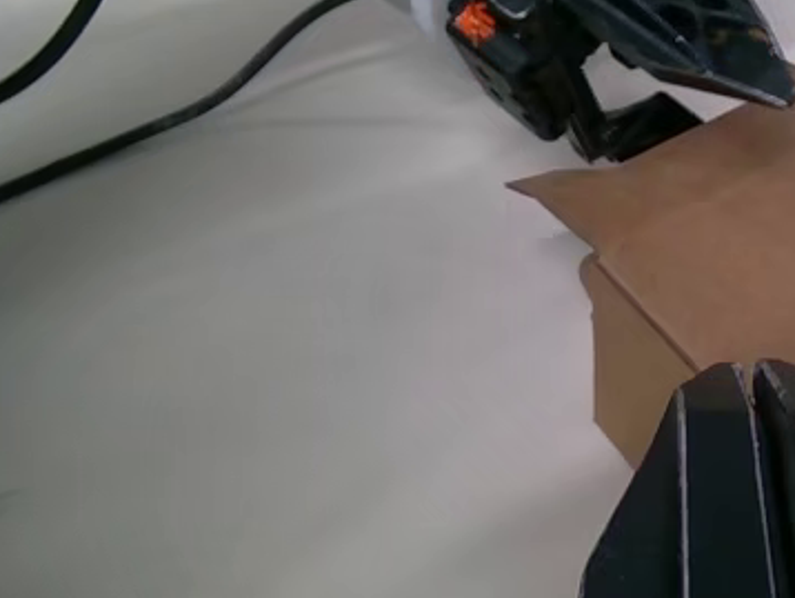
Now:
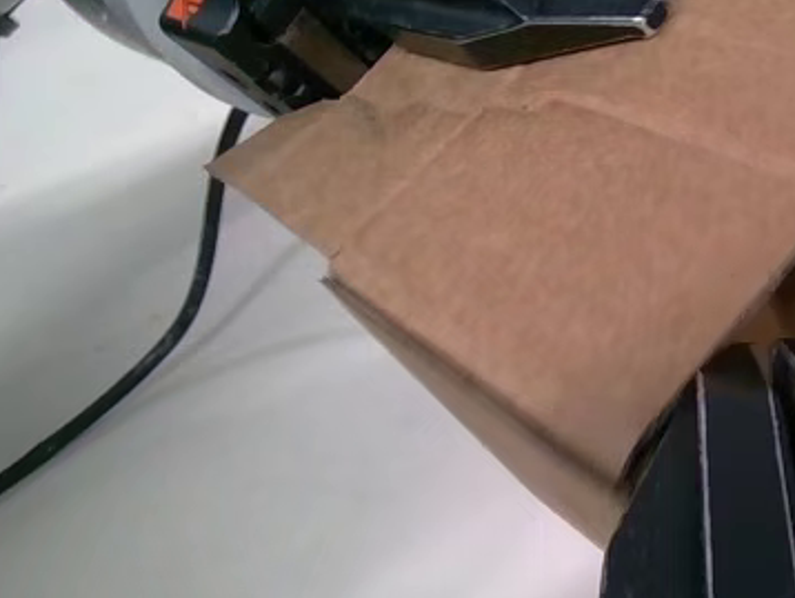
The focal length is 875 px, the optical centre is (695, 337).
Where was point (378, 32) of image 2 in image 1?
moved
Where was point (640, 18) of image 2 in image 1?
moved
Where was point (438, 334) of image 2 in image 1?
moved
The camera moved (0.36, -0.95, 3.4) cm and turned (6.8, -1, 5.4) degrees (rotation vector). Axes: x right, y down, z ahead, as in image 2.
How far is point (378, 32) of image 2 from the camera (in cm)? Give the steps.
Match in image 1: it moved, so can't triangulate
Estimated depth ≈ 14.9 cm
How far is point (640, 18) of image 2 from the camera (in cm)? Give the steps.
Match in image 1: it moved, so can't triangulate
Estimated depth ≈ 11.8 cm
